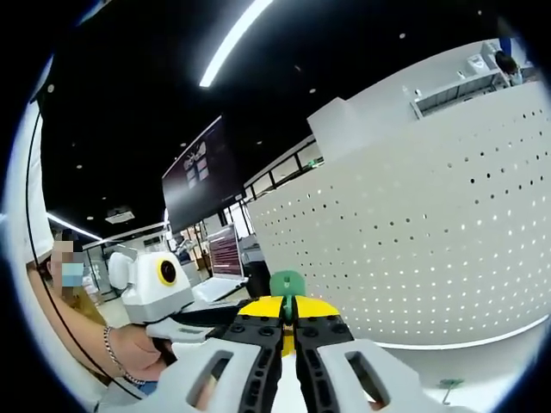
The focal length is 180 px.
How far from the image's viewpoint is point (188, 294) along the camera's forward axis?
0.531 ft

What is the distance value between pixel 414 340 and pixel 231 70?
106.27 inches

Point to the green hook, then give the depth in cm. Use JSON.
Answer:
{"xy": [287, 284], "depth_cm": 12.3}

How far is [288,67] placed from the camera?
1.942 m

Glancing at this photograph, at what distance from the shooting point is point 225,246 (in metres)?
0.801

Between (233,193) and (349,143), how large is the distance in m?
2.395

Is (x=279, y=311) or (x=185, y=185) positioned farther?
(x=185, y=185)

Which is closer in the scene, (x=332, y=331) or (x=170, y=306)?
(x=332, y=331)

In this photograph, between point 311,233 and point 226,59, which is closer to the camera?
point 311,233

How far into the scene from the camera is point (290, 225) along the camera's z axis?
37.3 cm

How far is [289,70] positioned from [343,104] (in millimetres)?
989

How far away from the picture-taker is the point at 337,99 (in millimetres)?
2466

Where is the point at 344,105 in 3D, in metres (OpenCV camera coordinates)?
(0.935, -1.679, 2.421)

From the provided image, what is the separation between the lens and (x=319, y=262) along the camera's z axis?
1.103 ft

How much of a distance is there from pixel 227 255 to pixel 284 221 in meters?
0.513

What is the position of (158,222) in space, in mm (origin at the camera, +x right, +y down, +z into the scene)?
(-4131, 355, 4894)

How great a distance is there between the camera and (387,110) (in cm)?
201.2

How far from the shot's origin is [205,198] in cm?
70.6
